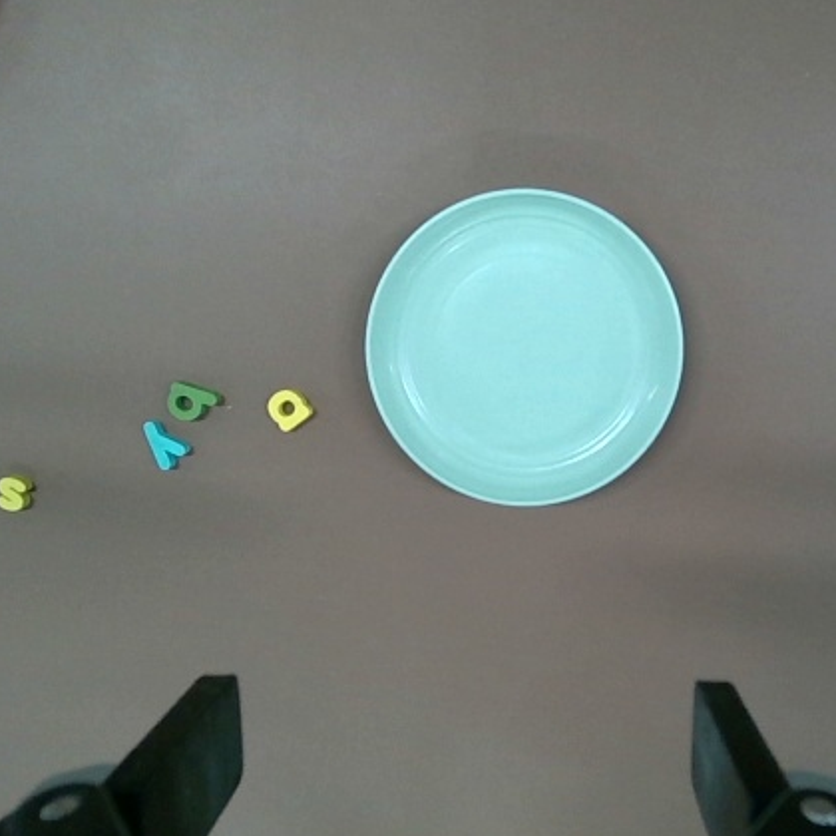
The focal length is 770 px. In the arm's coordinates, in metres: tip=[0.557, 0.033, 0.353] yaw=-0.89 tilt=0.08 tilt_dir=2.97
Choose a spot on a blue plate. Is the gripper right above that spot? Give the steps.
Blue plate: pixel (526, 333)
Where the gripper would land: (533, 419)
Error right in the image ≈ -0.003 m
Error up in the image ≈ 0.057 m
Image right, in the arm's axes = (cos(yaw), sin(yaw)) = (cos(-0.89), sin(-0.89)) = (0.629, -0.777)
Image up, in the arm's axes = (-sin(yaw), cos(yaw)) = (0.777, 0.629)
Move = error right · image right + error up · image up = -0.003 · (0.629, -0.777) + 0.057 · (0.777, 0.629) = (0.042, 0.038) m
New position = tip + move = (0.557, 0.033) + (0.042, 0.038) = (0.599, 0.071) m
Distance to move = √(0.042² + 0.038²) = 0.057 m
Lined up (within 0.02 m)? 0.057 ≥ 0.02, so no
